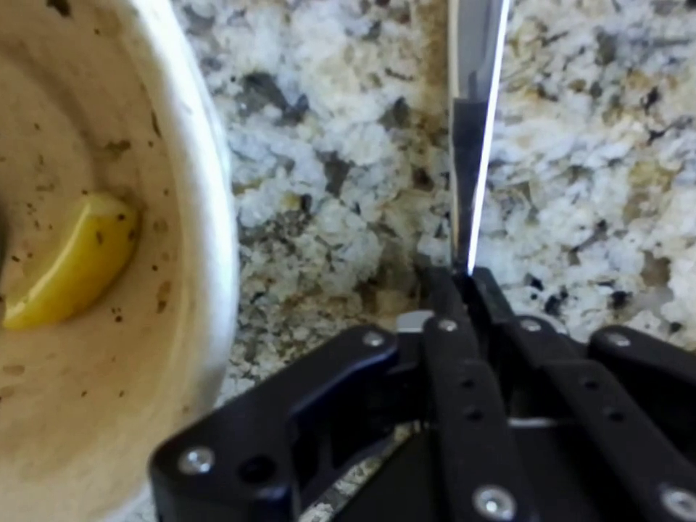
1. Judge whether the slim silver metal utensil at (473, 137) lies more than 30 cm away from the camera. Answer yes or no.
No
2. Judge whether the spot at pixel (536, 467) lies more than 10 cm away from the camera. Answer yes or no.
No
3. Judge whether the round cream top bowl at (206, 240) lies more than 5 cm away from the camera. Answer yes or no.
Yes
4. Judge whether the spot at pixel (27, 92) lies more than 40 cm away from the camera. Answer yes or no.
No
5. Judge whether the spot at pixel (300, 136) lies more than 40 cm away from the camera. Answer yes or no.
No
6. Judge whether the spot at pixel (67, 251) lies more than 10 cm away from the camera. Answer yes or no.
Yes
